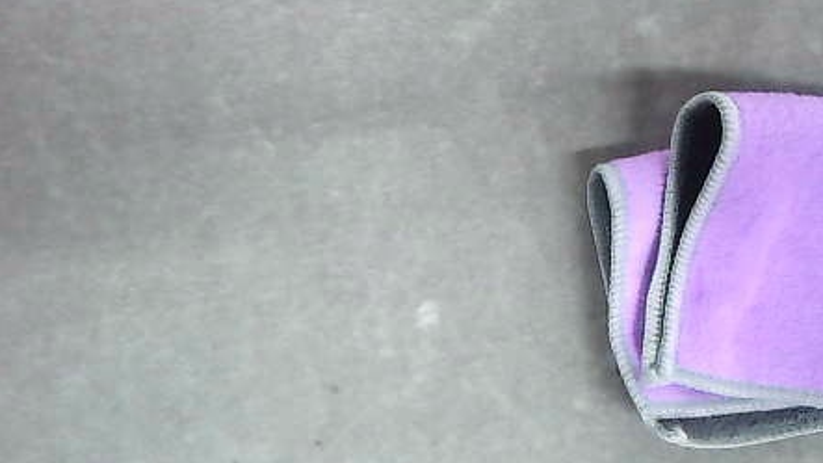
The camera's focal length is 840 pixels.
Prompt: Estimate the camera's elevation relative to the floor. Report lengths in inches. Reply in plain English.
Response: It's 12.2 inches up.

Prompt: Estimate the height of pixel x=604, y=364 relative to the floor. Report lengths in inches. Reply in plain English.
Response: Its height is 0.0 inches.

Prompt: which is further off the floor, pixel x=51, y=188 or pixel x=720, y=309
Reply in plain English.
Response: Pixel x=720, y=309 is higher.

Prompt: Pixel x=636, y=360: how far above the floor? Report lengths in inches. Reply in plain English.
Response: Its height is 0.7 inches.

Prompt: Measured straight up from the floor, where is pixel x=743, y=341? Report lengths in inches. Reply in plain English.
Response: Its height is 0.7 inches.

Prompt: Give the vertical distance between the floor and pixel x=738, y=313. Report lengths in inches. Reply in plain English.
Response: Its height is 0.8 inches.

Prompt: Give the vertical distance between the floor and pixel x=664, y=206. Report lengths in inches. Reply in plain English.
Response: It's 1.0 inches up.

